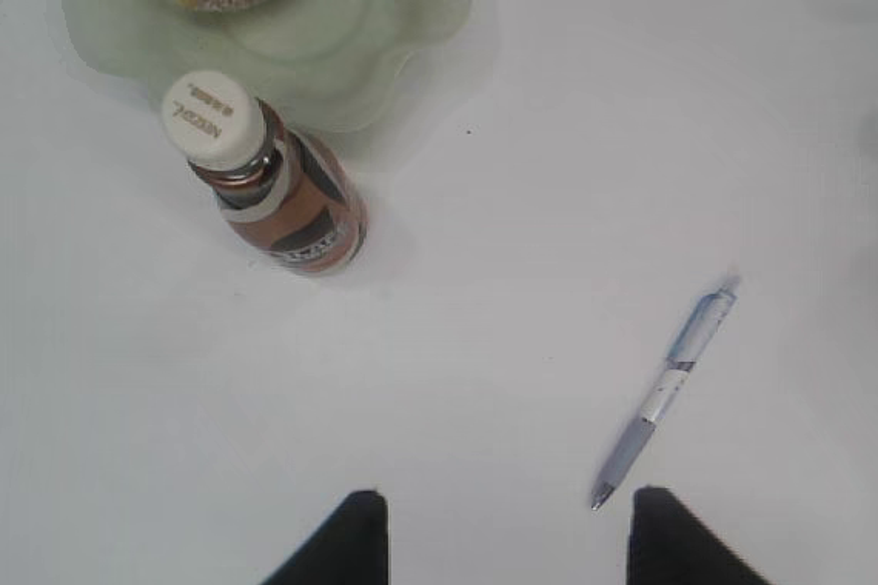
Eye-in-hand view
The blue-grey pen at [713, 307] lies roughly 0.319 metres from the fingertips.
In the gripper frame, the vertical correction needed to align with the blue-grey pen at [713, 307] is 0.056 metres down.
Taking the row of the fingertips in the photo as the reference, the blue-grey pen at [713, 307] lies above it.
